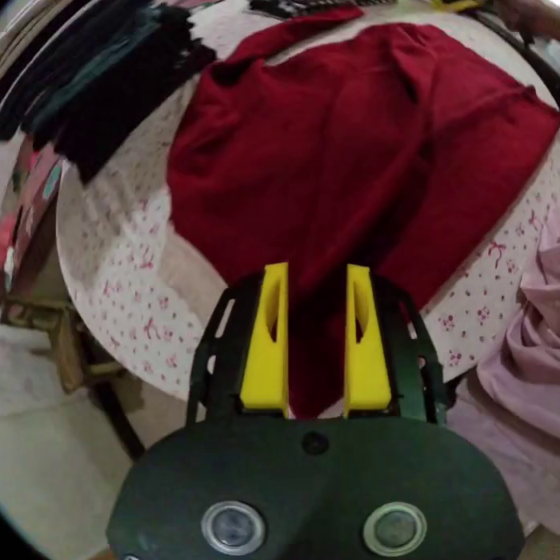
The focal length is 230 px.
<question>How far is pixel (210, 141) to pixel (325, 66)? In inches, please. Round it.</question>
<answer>10</answer>
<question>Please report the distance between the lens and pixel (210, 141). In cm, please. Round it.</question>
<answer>30</answer>
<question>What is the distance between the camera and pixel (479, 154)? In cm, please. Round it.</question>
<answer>20</answer>
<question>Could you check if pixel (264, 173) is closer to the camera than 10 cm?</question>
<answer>No</answer>
